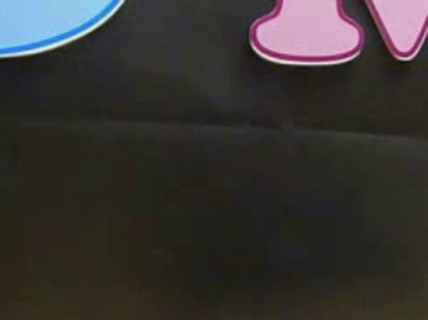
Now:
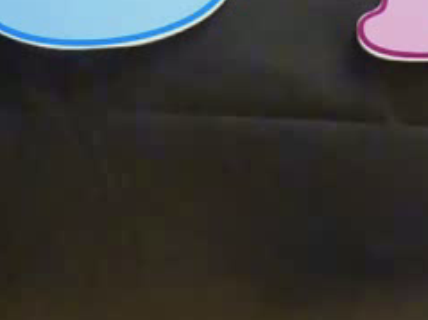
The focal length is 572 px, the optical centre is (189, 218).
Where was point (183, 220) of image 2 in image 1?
[80, 223]
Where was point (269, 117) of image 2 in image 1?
[162, 122]
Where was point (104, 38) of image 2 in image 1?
[1, 48]
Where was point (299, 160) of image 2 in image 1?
[193, 164]
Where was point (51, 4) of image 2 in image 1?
out of view
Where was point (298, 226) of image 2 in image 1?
[193, 228]
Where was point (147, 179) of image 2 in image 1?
[45, 184]
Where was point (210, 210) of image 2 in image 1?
[106, 213]
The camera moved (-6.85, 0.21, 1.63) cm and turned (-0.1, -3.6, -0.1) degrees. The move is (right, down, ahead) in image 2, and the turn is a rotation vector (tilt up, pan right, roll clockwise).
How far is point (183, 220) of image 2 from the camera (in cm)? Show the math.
In image 1: (80, 223)
Lens distortion: small
With the camera's turn undone = (80, 223) rotated by (0.1, 3.6, 0.1) degrees = (117, 222)
Disparity in x = 117 - 183 = -66 px
Pixels from centre = 117 - 189 = -72 px
Depth = (focal length * move right - pixels from centre * move ahead) / disparity = (572 * (-6.85) - (-72) * 1.63) / (-66) = (-3918.2 - (-117.36)) / (-66) = -3800.84 / (-66) = 57.6 cm
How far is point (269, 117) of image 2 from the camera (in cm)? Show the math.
In image 1: (162, 122)
Lens distortion: too large to triangulate
Depth ≈ 54.5 cm
